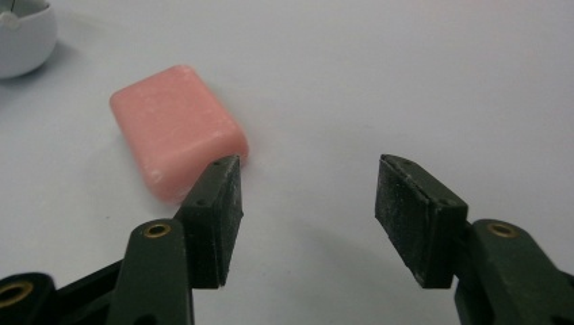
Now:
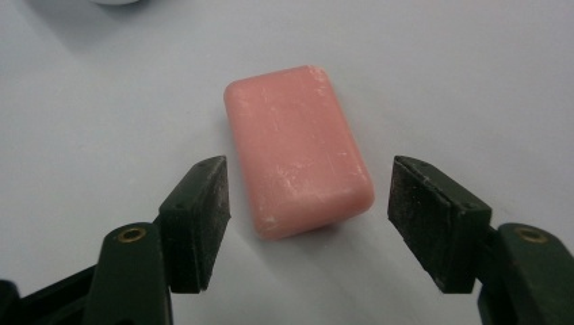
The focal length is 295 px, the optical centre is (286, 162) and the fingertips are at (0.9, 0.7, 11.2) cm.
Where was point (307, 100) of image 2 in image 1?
[176, 86]
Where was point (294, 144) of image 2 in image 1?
[168, 117]
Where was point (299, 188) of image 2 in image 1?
[175, 145]
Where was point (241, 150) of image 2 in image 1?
[126, 134]
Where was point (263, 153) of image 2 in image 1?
[143, 130]
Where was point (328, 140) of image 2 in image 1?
[195, 106]
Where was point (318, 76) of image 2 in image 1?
[183, 69]
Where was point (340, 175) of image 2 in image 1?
[207, 125]
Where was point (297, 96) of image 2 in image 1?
[167, 86]
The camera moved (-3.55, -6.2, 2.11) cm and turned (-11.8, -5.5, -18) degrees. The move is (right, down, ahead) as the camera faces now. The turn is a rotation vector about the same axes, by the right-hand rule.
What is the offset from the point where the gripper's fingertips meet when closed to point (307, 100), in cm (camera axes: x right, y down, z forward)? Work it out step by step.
Match in image 1: (176, 86)
Lens distortion: small
Corrected for the turn = (176, 86) rotated by (11.8, 5.5, 18) degrees = (239, -8)
Disparity in y = -8 − 100 = -108 px
Pixels from centre = -8 − 162 = -170 px
Depth = (focal length × move down − pixels from centre × move ahead) ÷ disparity = (295 × (-6.2) − (-170) × 2.11) ÷ (-108) = (-1829 − (-358.7)) ÷ (-108) = -1470.3 ÷ (-108) = 13.6 cm
Right of the camera = (x − centre x) × depth ÷ focal length = (307 − 286) × 13.6 ÷ 295 = 1.0 cm
Down from the camera = (y − centre y) × depth ÷ focal length = (100 − 162) × 13.6 ÷ 295 = -2.9 cm
Offset = (right, down, depth) − fingertips = (1.0, -2.9, 13.6) − (0.9, 0.7, 11.2) = (0.1, -3.6, 2.4) cm
Between the fingers? no
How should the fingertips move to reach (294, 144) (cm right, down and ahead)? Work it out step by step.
Match in image 1: (168, 117)
Lens distortion: small
Corrected for the turn = (168, 117) rotated by (11.8, 5.5, 18) degrees = (223, 23)
Disparity in y = 23 − 144 = -121 px
Pixels from centre = 23 − 162 = -139 px
Depth = (focal length × move down − pixels from centre × move ahead) ÷ disparity = (295 × (-6.2) − (-139) × 2.11) ÷ (-121) = (-1829 − (-293.29)) ÷ (-121) = -1535.71 ÷ (-121) = 12.7 cm
Right of the camera = (x − centre x) × depth ÷ focal length = (294 − 286) × 12.7 ÷ 295 = 0.3 cm
Down from the camera = (y − centre y) × depth ÷ focal length = (144 − 162) × 12.7 ÷ 295 = -0.8 cm
Offset = (right, down, depth) − fingertips = (0.3, -0.8, 12.7) − (0.9, 0.7, 11.2) = (-0.6, -1.5, 1.5) cm
Between the fingers? no
